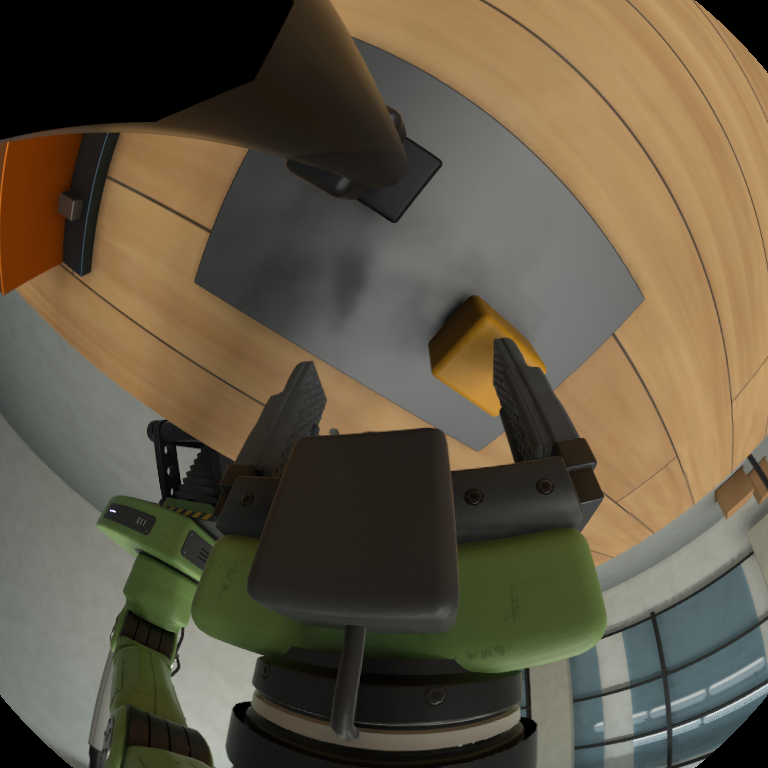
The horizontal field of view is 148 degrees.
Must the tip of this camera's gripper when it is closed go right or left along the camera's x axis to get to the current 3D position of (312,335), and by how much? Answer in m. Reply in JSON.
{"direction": "left", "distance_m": 0.061}

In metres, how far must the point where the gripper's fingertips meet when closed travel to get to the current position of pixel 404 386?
0.066

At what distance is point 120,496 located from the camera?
1.245 feet

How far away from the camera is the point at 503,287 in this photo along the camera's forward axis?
0.565 ft

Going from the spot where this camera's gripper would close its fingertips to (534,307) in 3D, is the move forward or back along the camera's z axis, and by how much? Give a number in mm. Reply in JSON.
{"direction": "forward", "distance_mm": 20}

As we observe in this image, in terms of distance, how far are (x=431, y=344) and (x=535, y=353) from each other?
0.223 feet

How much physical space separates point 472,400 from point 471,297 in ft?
0.212

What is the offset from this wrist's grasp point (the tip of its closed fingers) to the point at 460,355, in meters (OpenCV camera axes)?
(0.032, -0.009, 0.004)

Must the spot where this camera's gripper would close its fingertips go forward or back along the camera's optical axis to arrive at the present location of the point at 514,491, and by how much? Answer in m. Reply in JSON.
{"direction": "back", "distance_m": 0.095}

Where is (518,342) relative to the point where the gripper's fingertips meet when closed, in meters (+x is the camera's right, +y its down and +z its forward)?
(0.065, -0.017, -0.001)

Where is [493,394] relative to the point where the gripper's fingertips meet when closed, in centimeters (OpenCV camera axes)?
(5.7, 1.3, 1.8)

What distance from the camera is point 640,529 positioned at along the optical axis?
0.403 m

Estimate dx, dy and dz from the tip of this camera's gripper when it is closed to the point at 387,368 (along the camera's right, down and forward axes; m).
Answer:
(-0.008, -0.004, 0.057)

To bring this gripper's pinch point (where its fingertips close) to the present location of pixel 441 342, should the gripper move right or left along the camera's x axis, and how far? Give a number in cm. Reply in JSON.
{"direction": "right", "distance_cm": 2.4}

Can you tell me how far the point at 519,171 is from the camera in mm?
128

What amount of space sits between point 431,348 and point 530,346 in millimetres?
66

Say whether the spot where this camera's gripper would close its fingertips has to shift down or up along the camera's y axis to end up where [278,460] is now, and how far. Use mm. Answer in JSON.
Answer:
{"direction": "down", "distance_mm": 36}

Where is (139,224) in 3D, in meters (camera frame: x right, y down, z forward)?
(-0.197, -0.128, 0.158)

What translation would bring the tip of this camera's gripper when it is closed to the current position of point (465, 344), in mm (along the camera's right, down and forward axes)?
(34, -15, 1)

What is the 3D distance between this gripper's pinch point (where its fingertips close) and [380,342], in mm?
52
